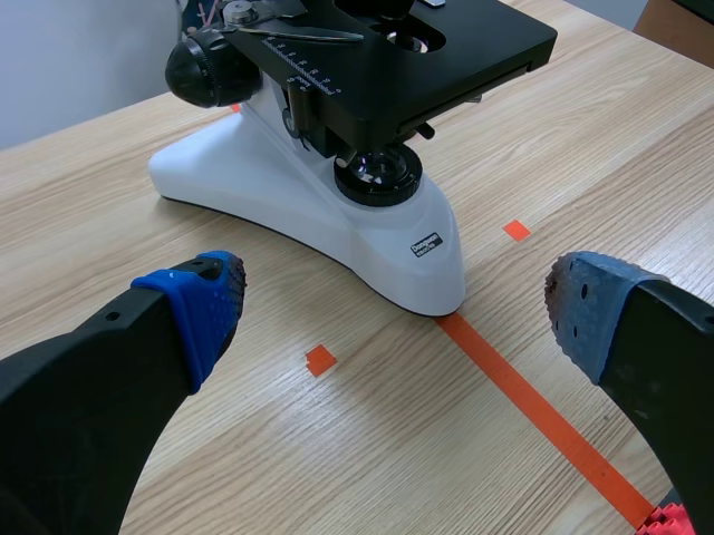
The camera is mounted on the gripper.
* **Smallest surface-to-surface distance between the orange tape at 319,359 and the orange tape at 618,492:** 85 mm
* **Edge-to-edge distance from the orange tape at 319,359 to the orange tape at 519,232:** 199 mm
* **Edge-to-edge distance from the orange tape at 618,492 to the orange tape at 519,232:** 105 mm
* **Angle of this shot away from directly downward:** 36°
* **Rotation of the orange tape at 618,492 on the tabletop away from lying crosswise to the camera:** 53°
